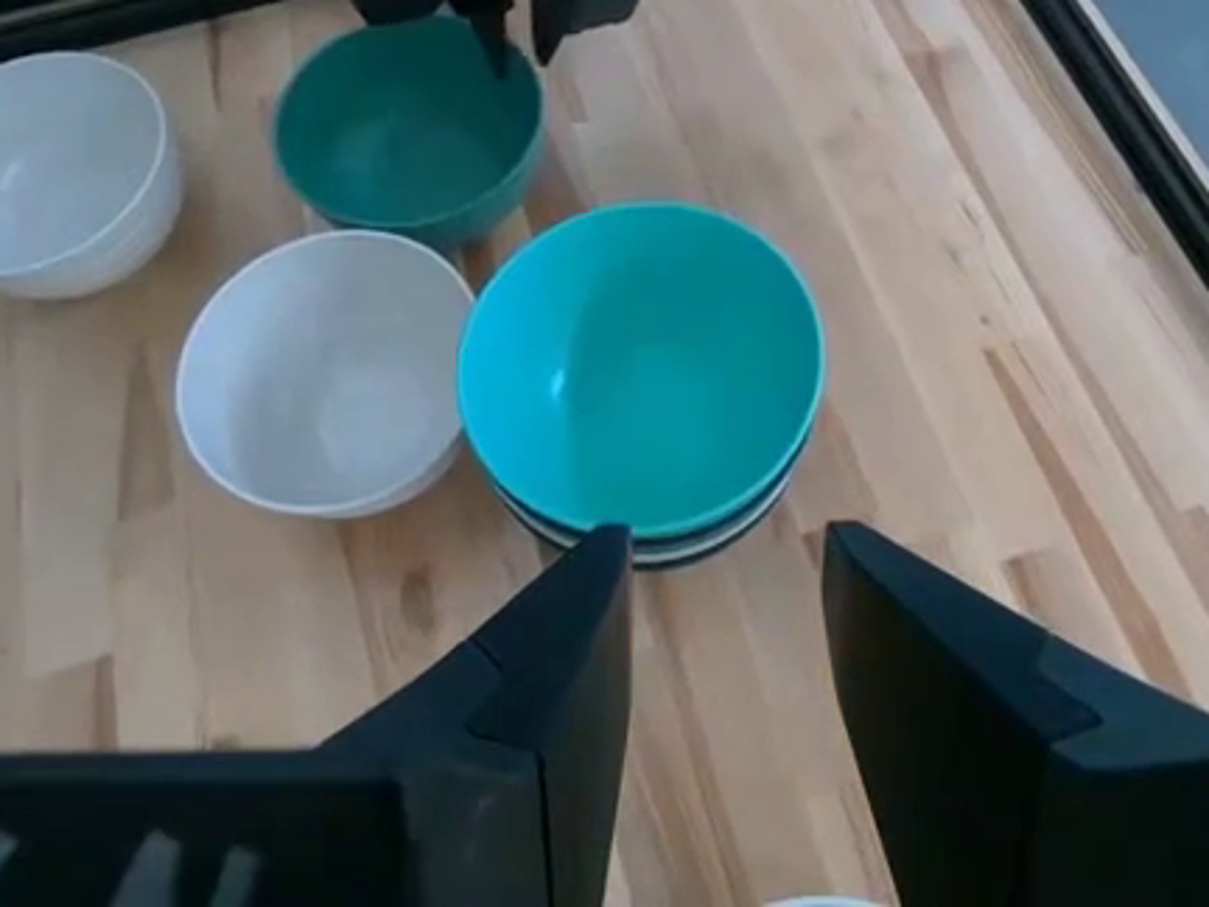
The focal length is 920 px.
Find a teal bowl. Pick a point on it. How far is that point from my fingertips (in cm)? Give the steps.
Where the fingertips would meet: at (739, 562), depth ≈ 10.9 cm
Teal bowl: at (639, 379), depth ≈ 41.7 cm
Ahead = object depth - fingertip depth = 41.7 - 10.9 = 30.8 cm
Right of the fingertips ≈ -1.6 cm
Down from the fingertips ≈ -3.1 cm
Distance = √(ahead² + right² + down²) = √(30.8² + (-1.6)² + (-3.1)²) = 31.0 cm
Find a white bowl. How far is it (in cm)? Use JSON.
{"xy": [34, 169], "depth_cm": 55.2}
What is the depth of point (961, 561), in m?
0.471
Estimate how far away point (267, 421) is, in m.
0.469
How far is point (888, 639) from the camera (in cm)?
8.4
